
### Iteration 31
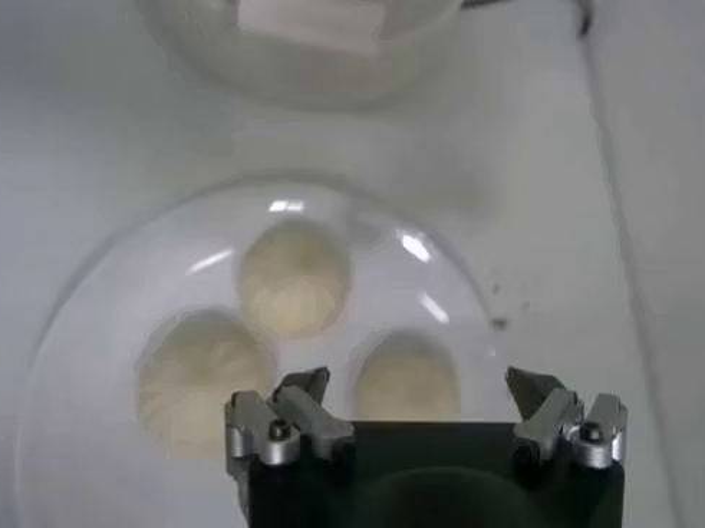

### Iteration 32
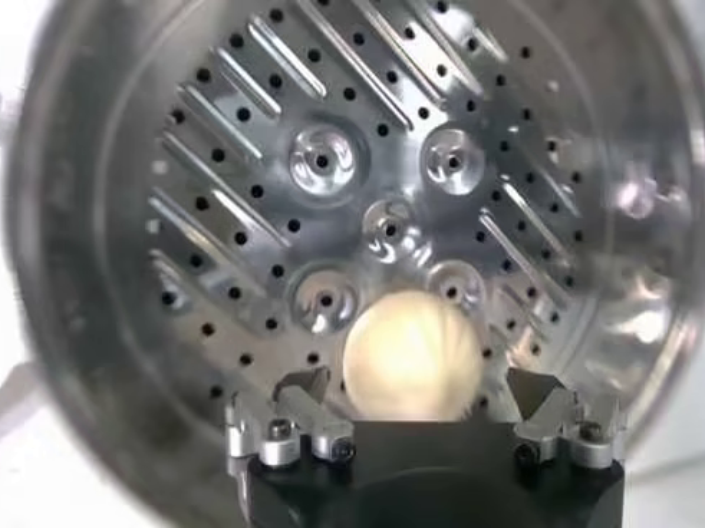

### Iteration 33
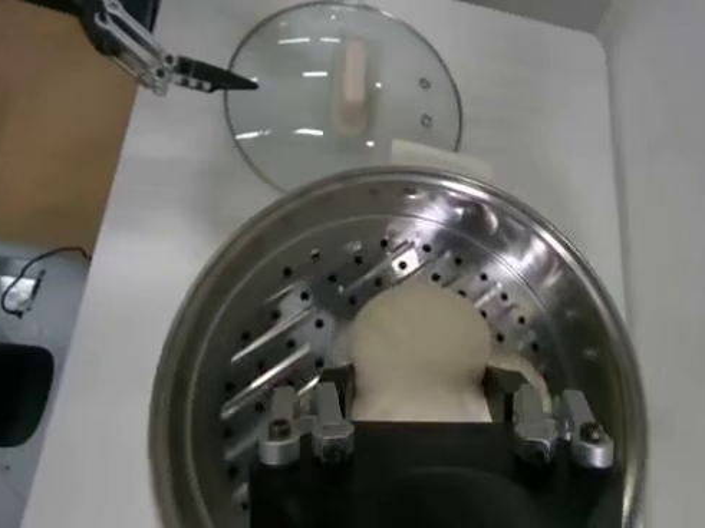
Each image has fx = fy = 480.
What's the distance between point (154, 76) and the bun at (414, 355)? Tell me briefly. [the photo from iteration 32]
roughly 16.8 cm
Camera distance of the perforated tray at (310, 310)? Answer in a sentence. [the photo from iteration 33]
It's 35.2 cm away.
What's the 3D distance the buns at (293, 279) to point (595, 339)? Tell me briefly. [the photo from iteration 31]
Approximately 28.1 cm.
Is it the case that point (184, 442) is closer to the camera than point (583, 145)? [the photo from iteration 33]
Yes
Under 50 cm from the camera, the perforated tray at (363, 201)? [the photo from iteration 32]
Yes
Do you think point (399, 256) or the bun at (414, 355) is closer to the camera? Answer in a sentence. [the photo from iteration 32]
I'd say the bun at (414, 355).
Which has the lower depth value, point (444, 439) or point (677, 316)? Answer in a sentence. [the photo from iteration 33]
Pretty sure it's point (444, 439).
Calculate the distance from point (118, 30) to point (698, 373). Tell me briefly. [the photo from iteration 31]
Roughly 55.6 cm in a straight line.
